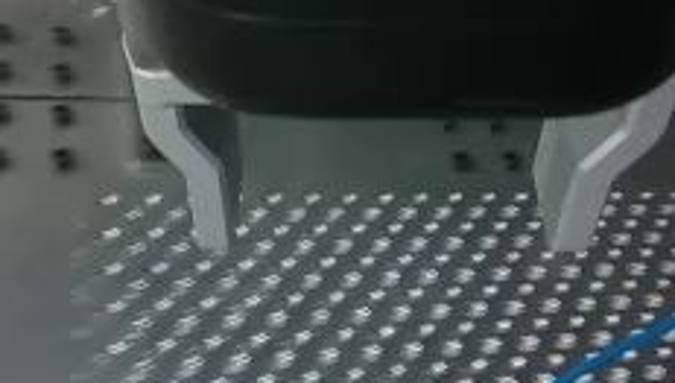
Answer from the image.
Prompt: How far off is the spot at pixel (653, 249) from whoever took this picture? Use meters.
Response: 0.483 m

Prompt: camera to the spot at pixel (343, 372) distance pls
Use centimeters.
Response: 38.6 cm

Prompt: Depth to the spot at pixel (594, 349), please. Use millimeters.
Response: 428 mm

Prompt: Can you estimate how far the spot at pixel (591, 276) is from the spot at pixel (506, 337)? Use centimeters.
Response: 6.9 cm

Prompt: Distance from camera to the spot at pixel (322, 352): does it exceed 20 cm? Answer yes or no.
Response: yes

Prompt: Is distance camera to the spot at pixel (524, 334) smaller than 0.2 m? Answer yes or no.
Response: no

